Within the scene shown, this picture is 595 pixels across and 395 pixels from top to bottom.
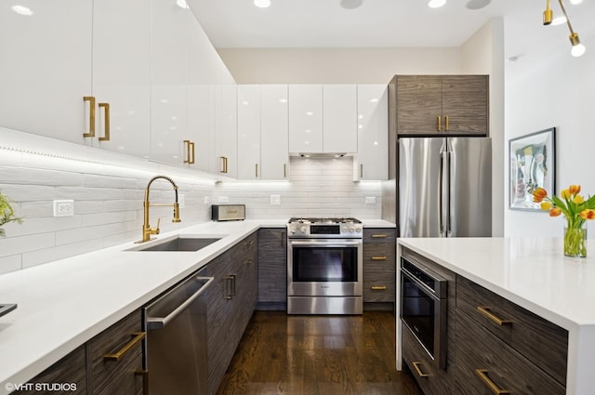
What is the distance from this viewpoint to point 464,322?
1.29 metres

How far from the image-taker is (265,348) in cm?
244

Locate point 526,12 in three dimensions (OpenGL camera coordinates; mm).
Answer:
(2170, 1752, -2986)

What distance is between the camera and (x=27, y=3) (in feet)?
2.98

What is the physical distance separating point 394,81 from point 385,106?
277 mm

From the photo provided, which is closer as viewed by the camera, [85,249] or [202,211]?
[85,249]

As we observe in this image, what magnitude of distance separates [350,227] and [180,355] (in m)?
2.16

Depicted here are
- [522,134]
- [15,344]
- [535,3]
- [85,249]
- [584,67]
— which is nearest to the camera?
[15,344]

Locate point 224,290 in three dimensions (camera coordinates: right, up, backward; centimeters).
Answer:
(-44, -56, -189)

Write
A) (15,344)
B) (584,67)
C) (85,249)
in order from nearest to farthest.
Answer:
(15,344), (85,249), (584,67)

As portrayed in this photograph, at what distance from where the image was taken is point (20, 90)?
2.90ft

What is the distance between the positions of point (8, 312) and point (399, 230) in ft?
9.53

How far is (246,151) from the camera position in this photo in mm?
3428

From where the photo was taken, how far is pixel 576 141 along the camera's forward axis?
3.54 metres

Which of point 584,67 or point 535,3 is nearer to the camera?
point 535,3

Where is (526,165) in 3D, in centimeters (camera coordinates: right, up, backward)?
(320, 44, -441)

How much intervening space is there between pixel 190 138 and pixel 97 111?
0.94 meters

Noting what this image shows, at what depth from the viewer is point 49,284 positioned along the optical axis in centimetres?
105

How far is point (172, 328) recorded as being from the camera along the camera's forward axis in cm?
117

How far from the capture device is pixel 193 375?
137 centimetres

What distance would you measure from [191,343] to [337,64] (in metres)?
3.37

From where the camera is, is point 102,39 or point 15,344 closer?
point 15,344

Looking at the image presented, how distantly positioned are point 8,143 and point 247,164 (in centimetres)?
239
